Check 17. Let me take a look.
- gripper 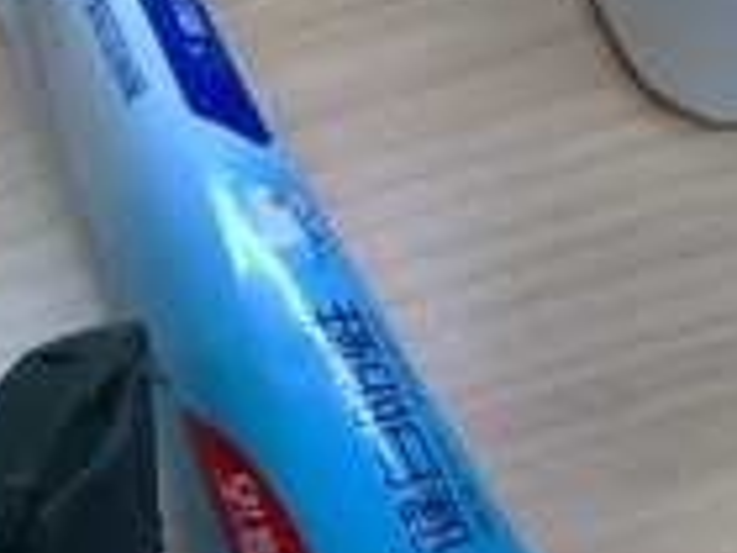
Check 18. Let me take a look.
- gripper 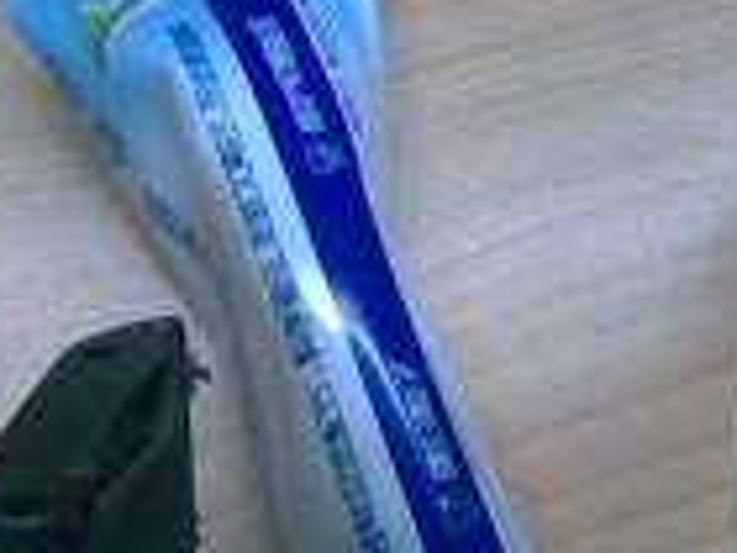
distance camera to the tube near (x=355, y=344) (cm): 13.5
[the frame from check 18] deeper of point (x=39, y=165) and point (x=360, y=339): point (x=39, y=165)
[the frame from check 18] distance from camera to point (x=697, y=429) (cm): 17.4
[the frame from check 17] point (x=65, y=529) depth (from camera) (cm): 7.7
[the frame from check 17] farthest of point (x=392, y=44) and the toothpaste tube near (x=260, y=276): point (x=392, y=44)
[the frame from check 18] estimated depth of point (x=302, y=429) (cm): 13.5
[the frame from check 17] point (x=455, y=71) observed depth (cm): 20.1
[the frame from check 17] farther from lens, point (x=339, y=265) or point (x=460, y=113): point (x=460, y=113)
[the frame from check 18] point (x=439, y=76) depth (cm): 19.4
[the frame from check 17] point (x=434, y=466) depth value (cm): 12.7
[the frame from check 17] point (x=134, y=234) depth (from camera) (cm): 14.4
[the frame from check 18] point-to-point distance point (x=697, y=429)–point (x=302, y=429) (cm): 7.0
